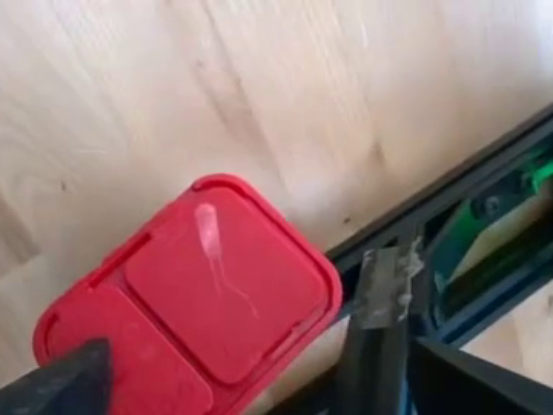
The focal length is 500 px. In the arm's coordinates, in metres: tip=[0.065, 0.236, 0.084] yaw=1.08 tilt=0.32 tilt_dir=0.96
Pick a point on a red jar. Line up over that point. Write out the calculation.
Red jar: at (191, 320)
Going straight down, the gripper lands at: (258, 344)
Offset right in the image ~ -0.014 m
Offset up in the image ~ 0.005 m
Image right, in the arm's axes = (cos(yaw), sin(yaw)) = (cos(1.08), sin(1.08)) = (0.471, 0.882)
Image up, in the arm's axes = (-sin(yaw), cos(yaw)) = (-0.882, 0.471)
Move = offset right * image right + offset up * image up = -0.014 * (0.471, 0.882) + 0.005 * (-0.882, 0.471) = (-0.011, -0.010) m
New position = tip + move = (0.065, 0.236) + (-0.011, -0.010) = (0.054, 0.226) m
Distance to move = sqrt((-0.011)**2 + (-0.010)**2) = 0.015 m
Lined up to begin with (within 0.02 m)? 0.015 < 0.02, so yes
